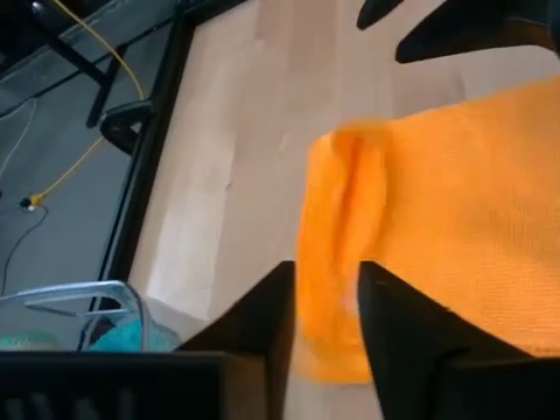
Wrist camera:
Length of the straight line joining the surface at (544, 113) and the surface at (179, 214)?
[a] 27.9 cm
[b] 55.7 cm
a
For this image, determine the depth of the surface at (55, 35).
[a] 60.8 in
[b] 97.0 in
b
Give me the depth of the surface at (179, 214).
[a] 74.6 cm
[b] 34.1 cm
b
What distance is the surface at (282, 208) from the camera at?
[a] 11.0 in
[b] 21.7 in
a
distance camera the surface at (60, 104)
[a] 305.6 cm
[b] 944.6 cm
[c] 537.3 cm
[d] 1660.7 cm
a
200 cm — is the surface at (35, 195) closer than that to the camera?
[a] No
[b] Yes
a
